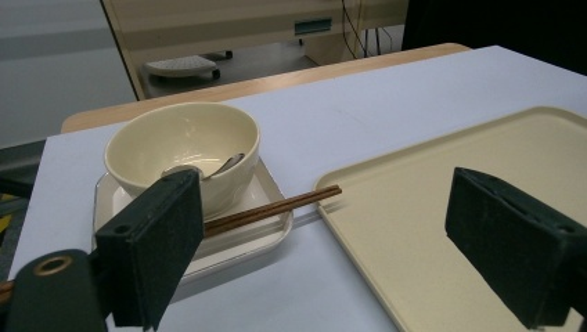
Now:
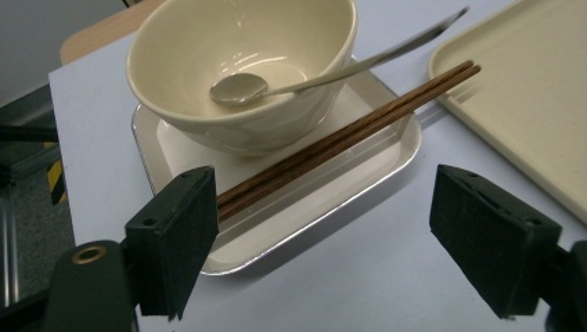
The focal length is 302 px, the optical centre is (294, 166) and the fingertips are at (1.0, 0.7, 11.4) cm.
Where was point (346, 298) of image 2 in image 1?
out of view
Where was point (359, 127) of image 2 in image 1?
[250, 214]
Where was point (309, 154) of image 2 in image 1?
[211, 225]
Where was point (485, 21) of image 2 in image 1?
[362, 162]
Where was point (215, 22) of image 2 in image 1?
[176, 130]
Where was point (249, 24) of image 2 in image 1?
[198, 135]
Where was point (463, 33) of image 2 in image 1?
[346, 166]
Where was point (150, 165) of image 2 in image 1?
[98, 216]
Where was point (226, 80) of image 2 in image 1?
[176, 168]
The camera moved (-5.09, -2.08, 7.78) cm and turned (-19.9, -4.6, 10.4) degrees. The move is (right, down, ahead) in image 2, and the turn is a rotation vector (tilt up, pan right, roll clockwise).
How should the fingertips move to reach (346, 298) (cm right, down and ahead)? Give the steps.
Same point in image 1: out of view, so can't triangulate
Depth ≈ 14.5 cm
Right of the camera = (x - centre x) * depth / focal length = (346 - 294) * 14.5 / 302 = 2.5 cm
Down from the camera = (y - centre y) * depth / focal length = (298 - 166) * 14.5 / 302 = 6.3 cm
From the fingertips = (right, down, depth) - fingertips = (2.5, 6.3, 14.5) - (1.0, 0.7, 11.4) = (1.5, 5.6, 3.1) cm
Would the fingertips close on that exact spot? no
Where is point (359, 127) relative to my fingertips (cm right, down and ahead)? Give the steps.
Same point in image 1: (250, 214)
Lens distortion: small
Corrected for the turn = (250, 214) rotated by (19.9, 4.6, -10.4) degrees = (274, 114)
Disparity in x = 274 - 359 = -85 px
Pixels from centre = 274 - 294 = -20 px
Depth = (focal length * move right - pixels from centre * move ahead) / disparity = (302 * (-5.09) - (-20) * 7.78) / (-85) = (-1537.18 - (-155.6)) / (-85) = -1381.58 / (-85) = 16.3 cm
Right of the camera = (x - centre x) * depth / focal length = (359 - 294) * 16.3 / 302 = 3.5 cm
Down from the camera = (y - centre y) * depth / focal length = (127 - 166) * 16.3 / 302 = -2.1 cm
From the fingertips = (right, down, depth) - fingertips = (3.5, -2.1, 16.3) - (1.0, 0.7, 11.4) = (2.5, -2.8, 4.9) cm
Would the fingertips close on that exact spot? no
